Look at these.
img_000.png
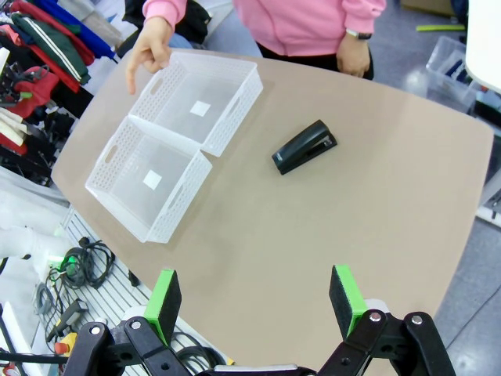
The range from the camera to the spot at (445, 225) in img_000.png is 384mm.
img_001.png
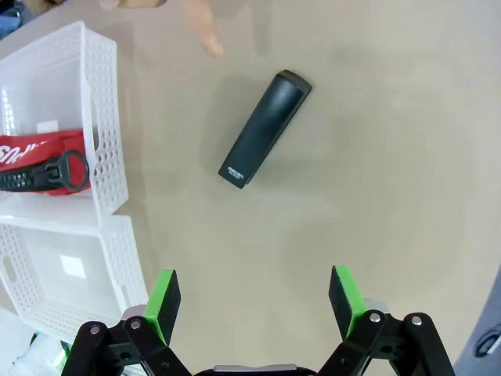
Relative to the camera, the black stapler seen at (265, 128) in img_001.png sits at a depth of 230mm.
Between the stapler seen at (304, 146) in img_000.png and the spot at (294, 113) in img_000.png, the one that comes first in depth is the stapler seen at (304, 146) in img_000.png.
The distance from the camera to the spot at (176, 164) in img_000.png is 637mm.
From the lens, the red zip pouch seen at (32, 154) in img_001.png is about 236mm away.
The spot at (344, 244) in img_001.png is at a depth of 303mm.
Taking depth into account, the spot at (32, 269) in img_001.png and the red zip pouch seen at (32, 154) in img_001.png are 306mm apart.
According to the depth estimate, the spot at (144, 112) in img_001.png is 293mm from the camera.
